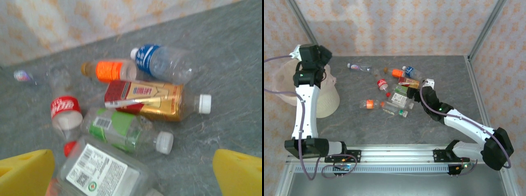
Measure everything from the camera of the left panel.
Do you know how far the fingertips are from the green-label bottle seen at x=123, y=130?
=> 16.1 cm
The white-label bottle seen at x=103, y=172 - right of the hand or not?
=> no
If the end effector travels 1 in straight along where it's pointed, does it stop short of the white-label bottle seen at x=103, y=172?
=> yes
